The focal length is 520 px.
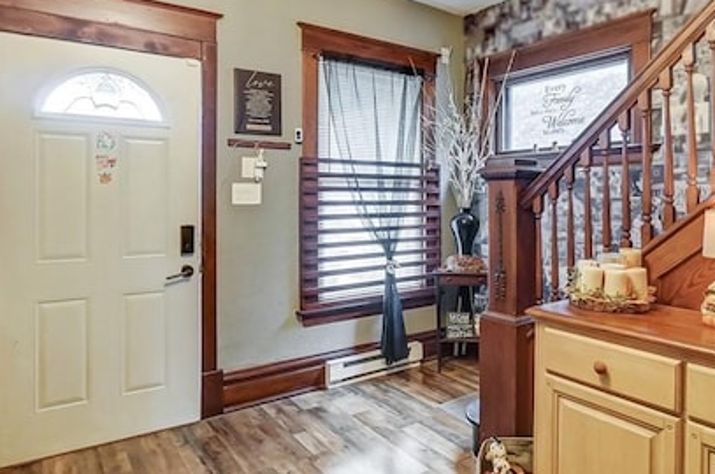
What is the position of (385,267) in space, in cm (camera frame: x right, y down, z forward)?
(24, 23, 409)

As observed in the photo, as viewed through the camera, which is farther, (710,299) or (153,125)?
(153,125)

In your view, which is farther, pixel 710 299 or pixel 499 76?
pixel 499 76

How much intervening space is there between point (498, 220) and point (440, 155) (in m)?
1.98

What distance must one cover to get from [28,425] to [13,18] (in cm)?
208

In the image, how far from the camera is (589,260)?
6.70 feet

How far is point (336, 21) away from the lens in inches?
148

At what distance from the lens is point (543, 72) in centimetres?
381

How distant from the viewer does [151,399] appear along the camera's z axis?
331 cm

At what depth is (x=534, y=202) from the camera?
2362 mm

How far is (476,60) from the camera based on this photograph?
14.2 ft

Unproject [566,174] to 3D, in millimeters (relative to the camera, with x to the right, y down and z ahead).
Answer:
(973, -289, 2292)

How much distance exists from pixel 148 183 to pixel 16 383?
118 centimetres

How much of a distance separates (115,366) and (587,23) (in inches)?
145

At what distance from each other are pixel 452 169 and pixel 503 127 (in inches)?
21.9

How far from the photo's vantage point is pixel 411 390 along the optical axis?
147 inches

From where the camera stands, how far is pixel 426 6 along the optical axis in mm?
4174

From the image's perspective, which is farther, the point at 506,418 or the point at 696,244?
the point at 506,418

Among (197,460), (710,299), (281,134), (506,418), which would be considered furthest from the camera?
(281,134)

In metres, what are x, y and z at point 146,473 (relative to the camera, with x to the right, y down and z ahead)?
(-1.01, 1.15, 2.87)

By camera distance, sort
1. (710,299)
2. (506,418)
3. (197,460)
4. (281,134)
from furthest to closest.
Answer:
(281,134) → (197,460) → (506,418) → (710,299)

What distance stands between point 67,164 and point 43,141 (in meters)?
0.16

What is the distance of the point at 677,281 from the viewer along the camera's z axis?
189cm
